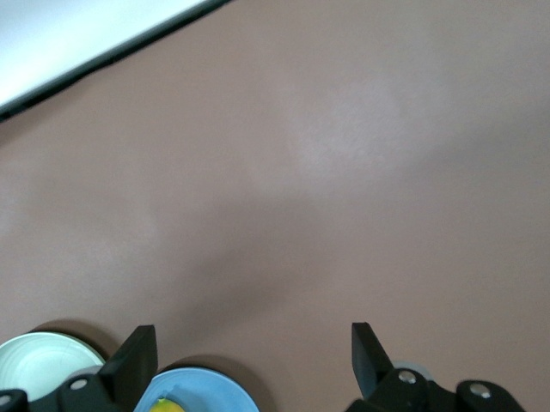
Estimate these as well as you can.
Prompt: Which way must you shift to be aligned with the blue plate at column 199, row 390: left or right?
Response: Left.

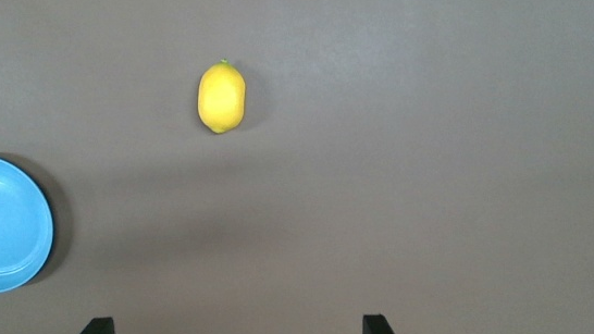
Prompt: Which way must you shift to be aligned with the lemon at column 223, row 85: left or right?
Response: Left.

